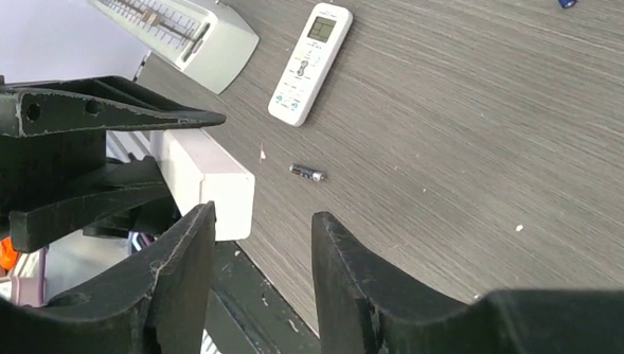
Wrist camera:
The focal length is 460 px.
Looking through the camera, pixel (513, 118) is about 15 inches away.
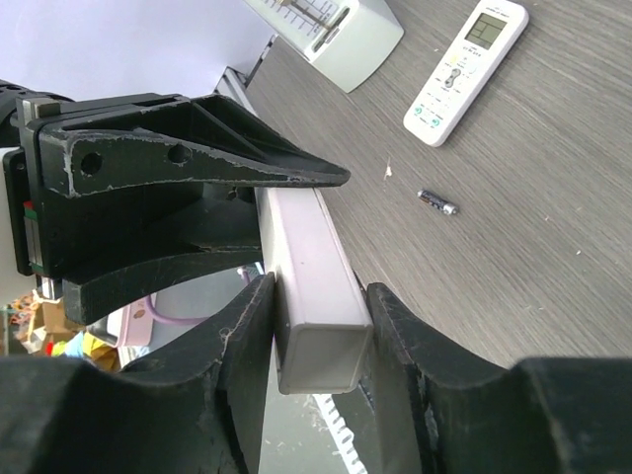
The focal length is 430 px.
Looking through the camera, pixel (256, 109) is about 25 inches away.
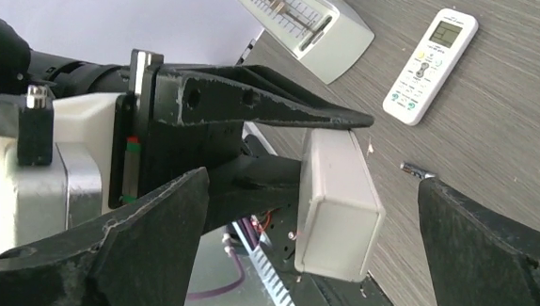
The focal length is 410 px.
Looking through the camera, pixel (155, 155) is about 7 inches away.
